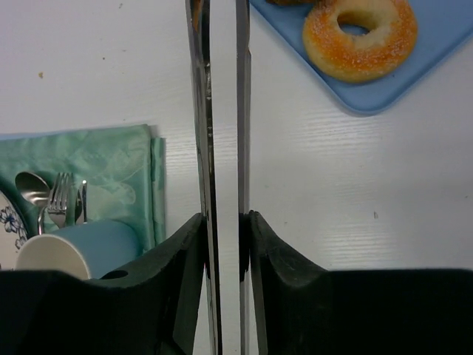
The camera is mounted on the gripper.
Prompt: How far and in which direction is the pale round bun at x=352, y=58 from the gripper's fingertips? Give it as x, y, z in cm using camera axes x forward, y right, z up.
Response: (10.5, 10.5, 12.5)

